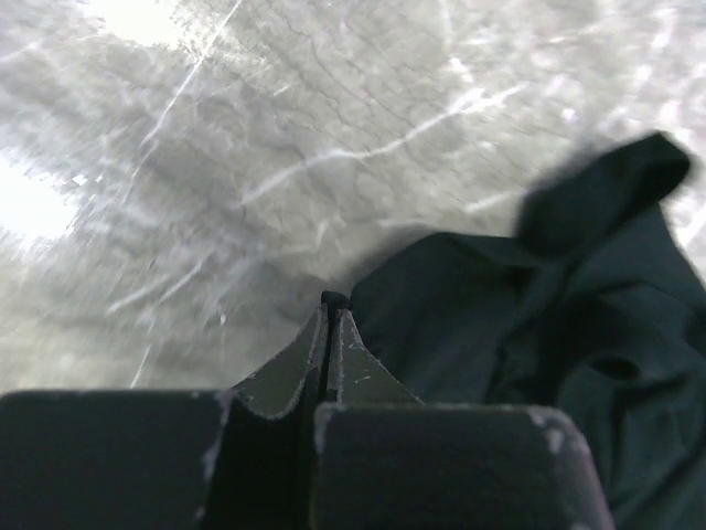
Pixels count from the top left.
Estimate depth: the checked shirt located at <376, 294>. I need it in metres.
checked shirt not visible
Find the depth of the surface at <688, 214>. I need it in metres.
0.268
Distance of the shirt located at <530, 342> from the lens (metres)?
0.228
